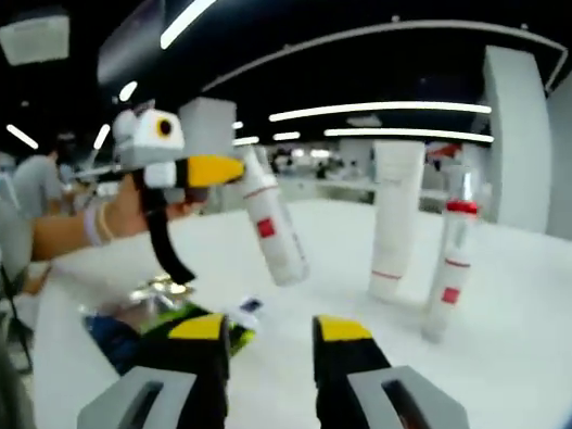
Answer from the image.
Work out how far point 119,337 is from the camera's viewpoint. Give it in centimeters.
15.0 centimetres.
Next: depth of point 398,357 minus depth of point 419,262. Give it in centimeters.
-24.4 centimetres.
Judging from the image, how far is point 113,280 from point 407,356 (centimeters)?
36.4 centimetres.
